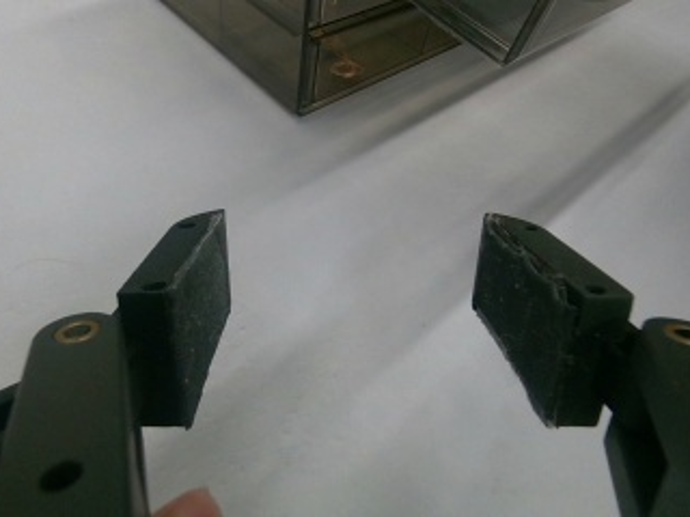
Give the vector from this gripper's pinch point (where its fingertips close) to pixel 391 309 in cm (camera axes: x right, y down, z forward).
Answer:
(1.5, 2.1, 4.5)

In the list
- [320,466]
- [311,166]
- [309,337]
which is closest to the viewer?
[320,466]

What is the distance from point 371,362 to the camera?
0.462ft

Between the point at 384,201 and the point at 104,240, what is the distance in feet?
0.328

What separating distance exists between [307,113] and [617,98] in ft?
0.545

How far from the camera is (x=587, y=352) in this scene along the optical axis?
6.9 cm

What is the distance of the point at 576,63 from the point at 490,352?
19.6cm

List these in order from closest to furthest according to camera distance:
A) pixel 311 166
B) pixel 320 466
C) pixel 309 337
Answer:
pixel 320 466 < pixel 309 337 < pixel 311 166

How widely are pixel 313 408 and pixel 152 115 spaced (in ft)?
0.442

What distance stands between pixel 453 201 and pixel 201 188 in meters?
0.097

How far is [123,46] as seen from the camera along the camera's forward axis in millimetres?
210

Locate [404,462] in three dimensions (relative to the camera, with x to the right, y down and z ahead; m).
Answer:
(0.016, 0.055, 0.126)

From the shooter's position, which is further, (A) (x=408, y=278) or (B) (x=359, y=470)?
(A) (x=408, y=278)

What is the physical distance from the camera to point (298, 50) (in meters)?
0.174

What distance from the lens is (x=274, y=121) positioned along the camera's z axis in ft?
0.643

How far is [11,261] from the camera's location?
0.459 ft

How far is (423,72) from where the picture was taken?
235 millimetres

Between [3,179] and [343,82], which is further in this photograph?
[343,82]

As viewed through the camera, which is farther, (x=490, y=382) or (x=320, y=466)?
(x=490, y=382)

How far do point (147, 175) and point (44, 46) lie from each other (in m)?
0.095

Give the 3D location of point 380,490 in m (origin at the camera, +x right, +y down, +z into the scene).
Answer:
(0.009, 0.060, 0.121)

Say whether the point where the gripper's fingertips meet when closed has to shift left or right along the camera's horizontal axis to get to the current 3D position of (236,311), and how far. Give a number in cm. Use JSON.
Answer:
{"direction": "left", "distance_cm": 3.3}

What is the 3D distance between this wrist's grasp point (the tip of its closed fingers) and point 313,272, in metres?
0.050

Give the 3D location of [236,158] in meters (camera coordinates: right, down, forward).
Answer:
(-0.042, -0.039, 0.180)

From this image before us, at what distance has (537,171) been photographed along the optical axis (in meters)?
0.205

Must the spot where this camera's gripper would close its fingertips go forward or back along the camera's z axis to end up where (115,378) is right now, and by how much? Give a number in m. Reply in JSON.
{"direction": "back", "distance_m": 0.044}

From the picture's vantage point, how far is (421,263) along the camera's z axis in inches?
6.51
